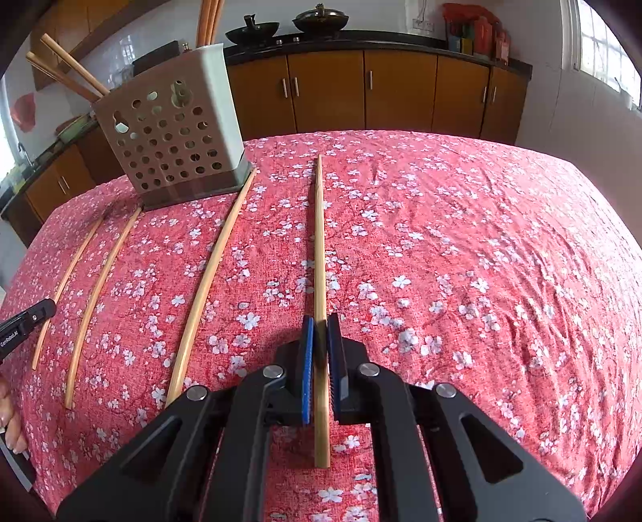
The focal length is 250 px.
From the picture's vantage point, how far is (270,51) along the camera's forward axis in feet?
2.805

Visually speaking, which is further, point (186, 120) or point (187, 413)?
point (186, 120)

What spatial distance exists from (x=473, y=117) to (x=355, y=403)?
168.6 cm

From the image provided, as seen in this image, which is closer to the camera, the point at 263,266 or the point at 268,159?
the point at 263,266

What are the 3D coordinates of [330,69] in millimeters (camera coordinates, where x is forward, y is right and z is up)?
(955, 49, 944)

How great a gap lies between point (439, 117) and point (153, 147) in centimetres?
148.8

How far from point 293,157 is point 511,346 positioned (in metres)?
0.268

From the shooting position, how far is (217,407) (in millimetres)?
63

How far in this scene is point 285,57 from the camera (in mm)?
891

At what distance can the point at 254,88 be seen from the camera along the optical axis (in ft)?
3.274

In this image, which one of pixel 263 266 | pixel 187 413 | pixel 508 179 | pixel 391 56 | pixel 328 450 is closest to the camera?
pixel 187 413

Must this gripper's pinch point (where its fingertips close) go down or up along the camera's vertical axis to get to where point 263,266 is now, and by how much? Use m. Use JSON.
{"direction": "up", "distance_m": 0.033}

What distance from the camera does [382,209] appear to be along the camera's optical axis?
0.629 feet

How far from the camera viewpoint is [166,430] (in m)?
0.047

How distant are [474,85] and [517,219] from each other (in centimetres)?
144.1

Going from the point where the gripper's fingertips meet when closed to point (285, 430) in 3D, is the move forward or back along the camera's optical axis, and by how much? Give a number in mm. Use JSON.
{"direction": "back", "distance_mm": 33}

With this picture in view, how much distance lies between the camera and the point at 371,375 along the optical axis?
0.072 m

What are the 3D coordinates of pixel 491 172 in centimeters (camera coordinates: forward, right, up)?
(23.0, 20.4, 10.5)

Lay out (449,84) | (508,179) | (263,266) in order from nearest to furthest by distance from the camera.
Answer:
1. (263,266)
2. (508,179)
3. (449,84)

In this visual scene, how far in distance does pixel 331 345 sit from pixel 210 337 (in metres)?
0.078

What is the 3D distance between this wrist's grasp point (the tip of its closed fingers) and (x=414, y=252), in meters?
0.081

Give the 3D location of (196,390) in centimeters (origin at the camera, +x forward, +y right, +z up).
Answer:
(6.4, -3.9, -4.1)

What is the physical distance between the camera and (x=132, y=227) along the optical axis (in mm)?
212

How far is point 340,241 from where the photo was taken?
0.171 metres

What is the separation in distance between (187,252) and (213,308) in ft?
0.207

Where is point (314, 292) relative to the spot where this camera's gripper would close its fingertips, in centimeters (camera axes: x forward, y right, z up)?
(1.4, -0.5, 1.8)

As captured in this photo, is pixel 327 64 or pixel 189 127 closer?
pixel 189 127
